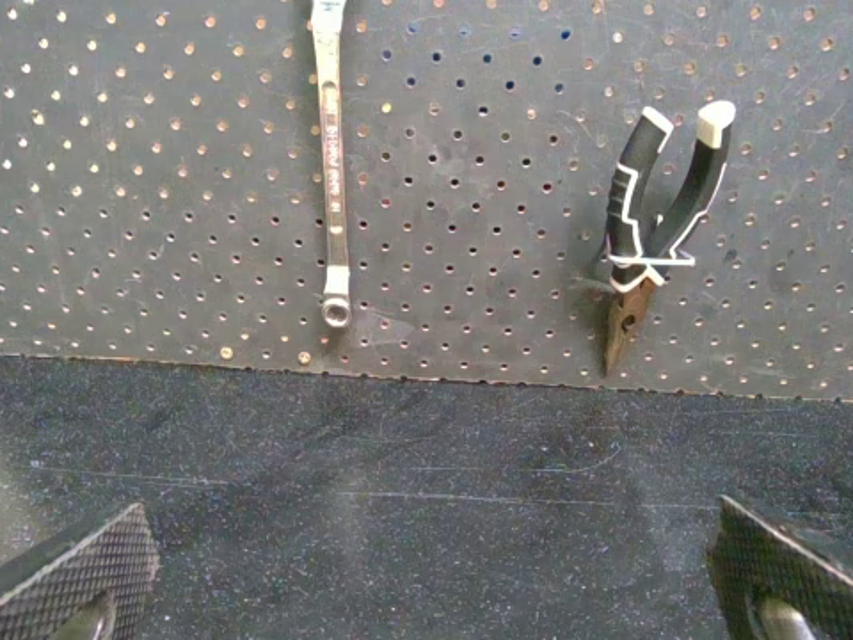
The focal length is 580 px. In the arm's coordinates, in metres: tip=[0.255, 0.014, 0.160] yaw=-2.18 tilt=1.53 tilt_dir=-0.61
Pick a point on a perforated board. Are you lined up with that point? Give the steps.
Perforated board: at (91, 132)
Going straight down, the gripper lands: below the image
Error right in the image ≈ -0.199 m
Error up in the image ≈ 0.252 m
Image right, in the arm's axes = (cos(yaw), sin(yaw)) = (cos(-2.18), sin(-2.18)) = (-0.572, -0.820)
Image up, in the arm's axes = (-sin(yaw), cos(yaw)) = (0.820, -0.572)
Move = error right × image right + error up × image up = -0.199 × (-0.572, -0.820) + 0.252 × (0.820, -0.572) = (0.320, 0.019) m
New position = tip + move = (0.255, 0.014) + (0.320, 0.019) = (0.575, 0.033) m
Length of the move = √(0.320² + 0.019²) = 0.321 m
Lined up (within 0.02 m)? 0.321 ≥ 0.02, so no
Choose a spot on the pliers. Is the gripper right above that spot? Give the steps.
Pliers: at (647, 237)
Going straight down, the gripper lands: below the image
Error right in the image ≈ 0.115 m
Error up in the image ≈ 0.245 m
Image right, in the arm's axes = (cos(yaw), sin(yaw)) = (cos(-2.18), sin(-2.18)) = (-0.572, -0.820)
Image up, in the arm's axes = (-sin(yaw), cos(yaw)) = (0.820, -0.572)
Move = error right × image right + error up × image up = 0.115 × (-0.572, -0.820) + 0.245 × (0.820, -0.572) = (0.135, -0.234) m
New position = tip + move = (0.255, 0.014) + (0.135, -0.234) = (0.390, -0.220) m
Length of the move = √(0.135² + (-0.234)²) = 0.270 m
Lined up (within 0.02 m)? 0.270 ≥ 0.02, so no
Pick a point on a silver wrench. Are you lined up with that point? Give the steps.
Silver wrench: at (334, 184)
Going straight down, the gripper lands: below the image
Error right in the image ≈ -0.060 m
Error up in the image ≈ 0.243 m
Image right, in the arm's axes = (cos(yaw), sin(yaw)) = (cos(-2.18), sin(-2.18)) = (-0.572, -0.820)
Image up, in the arm's axes = (-sin(yaw), cos(yaw)) = (0.820, -0.572)
Move = error right × image right + error up × image up = -0.060 × (-0.572, -0.820) + 0.243 × (0.820, -0.572) = (0.234, -0.090) m
New position = tip + move = (0.255, 0.014) + (0.234, -0.090) = (0.489, -0.076) m
Length of the move = √(0.234² + (-0.090)²) = 0.251 m
Lined up (within 0.02 m)? 0.251 ≥ 0.02, so no
